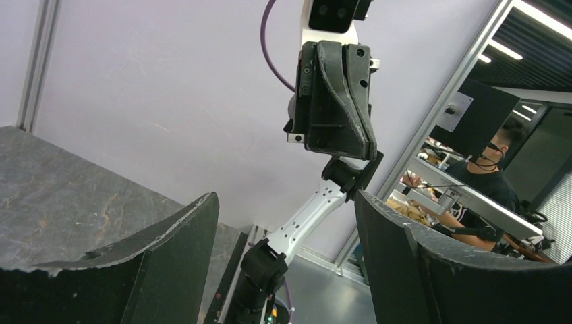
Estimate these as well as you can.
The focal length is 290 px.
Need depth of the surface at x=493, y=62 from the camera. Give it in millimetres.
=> 4454 millimetres or so.
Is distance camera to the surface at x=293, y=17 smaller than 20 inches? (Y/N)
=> N
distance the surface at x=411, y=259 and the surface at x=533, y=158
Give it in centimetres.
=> Best guess: 534.0 centimetres.
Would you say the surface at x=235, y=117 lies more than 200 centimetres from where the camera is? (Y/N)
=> N
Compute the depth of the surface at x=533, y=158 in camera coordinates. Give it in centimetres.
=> Somewhere near 415.1 centimetres.
